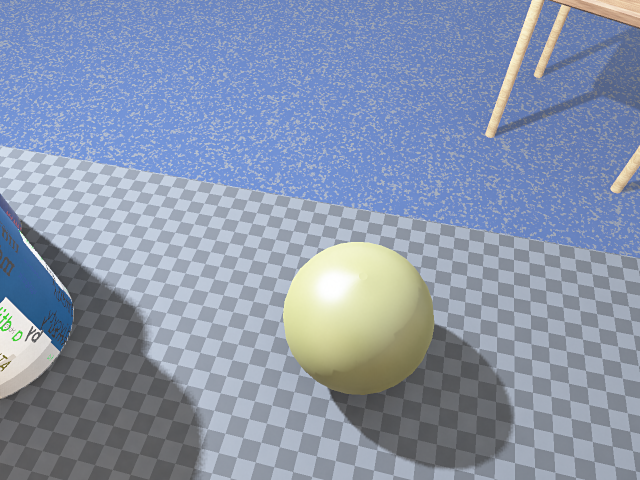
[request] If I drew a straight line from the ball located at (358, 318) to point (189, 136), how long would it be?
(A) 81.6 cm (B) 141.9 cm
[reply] (B)
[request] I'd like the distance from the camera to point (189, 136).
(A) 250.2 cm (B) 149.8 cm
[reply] (B)
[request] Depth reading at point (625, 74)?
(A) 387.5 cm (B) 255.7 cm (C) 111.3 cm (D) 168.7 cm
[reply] (D)
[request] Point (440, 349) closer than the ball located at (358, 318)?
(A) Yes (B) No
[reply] (B)
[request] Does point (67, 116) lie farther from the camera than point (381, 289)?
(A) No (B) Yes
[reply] (B)
